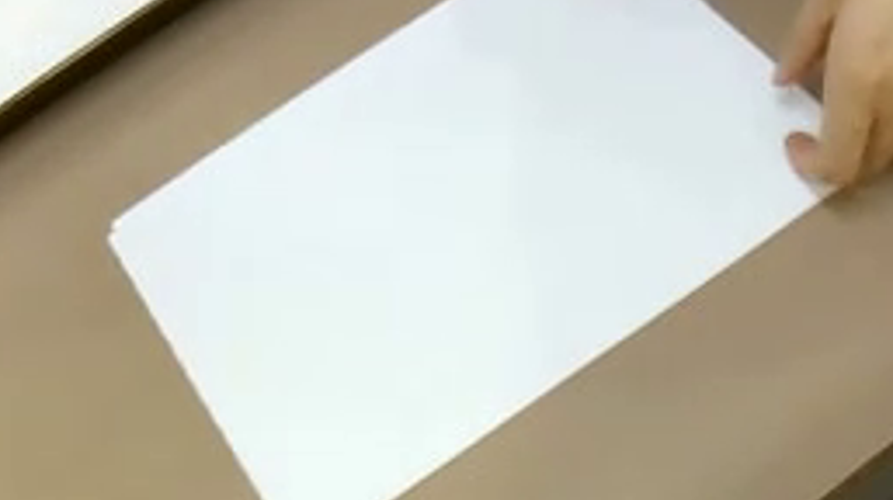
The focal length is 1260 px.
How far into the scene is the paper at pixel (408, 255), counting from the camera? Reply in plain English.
The z-distance from the camera to the paper at pixel (408, 255) is 54.7 cm.
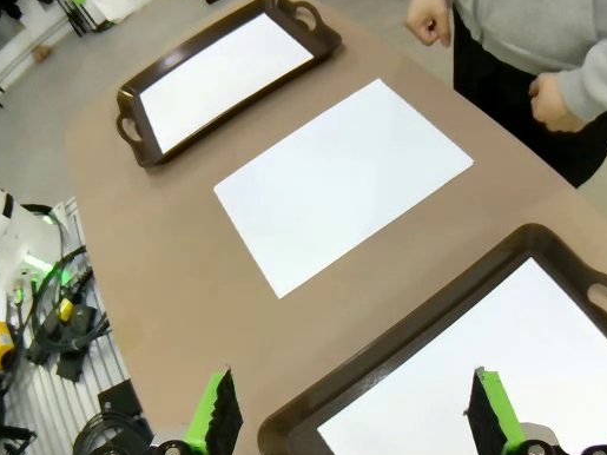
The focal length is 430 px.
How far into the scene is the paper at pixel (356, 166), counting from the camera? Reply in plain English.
The z-distance from the camera to the paper at pixel (356, 166) is 55.3 cm.
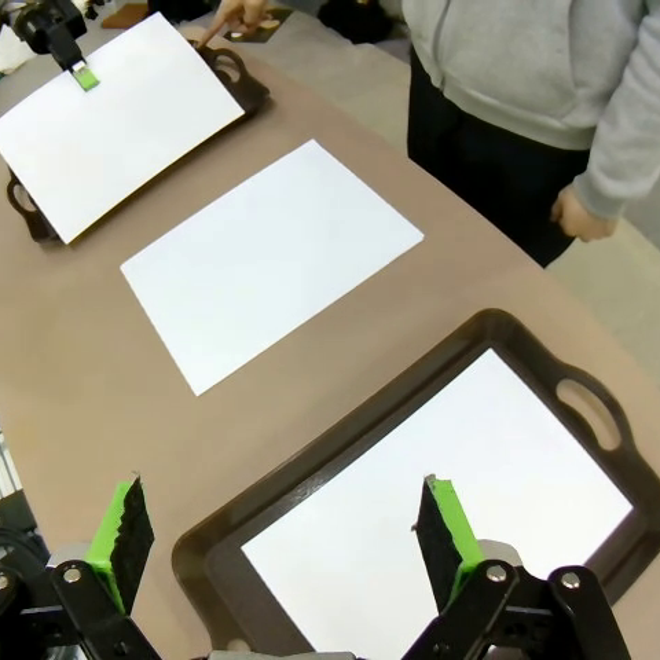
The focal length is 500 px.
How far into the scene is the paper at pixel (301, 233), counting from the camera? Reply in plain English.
The z-distance from the camera to the paper at pixel (301, 233) is 55.4 cm.
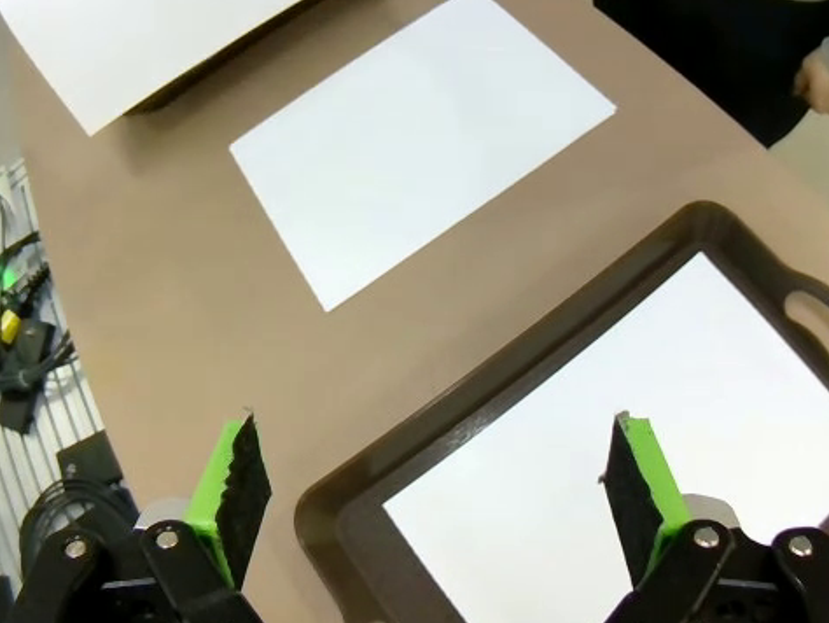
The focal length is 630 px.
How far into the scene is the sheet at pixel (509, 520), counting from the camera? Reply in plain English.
The z-distance from the camera to the sheet at pixel (509, 520) is 39.8 cm.
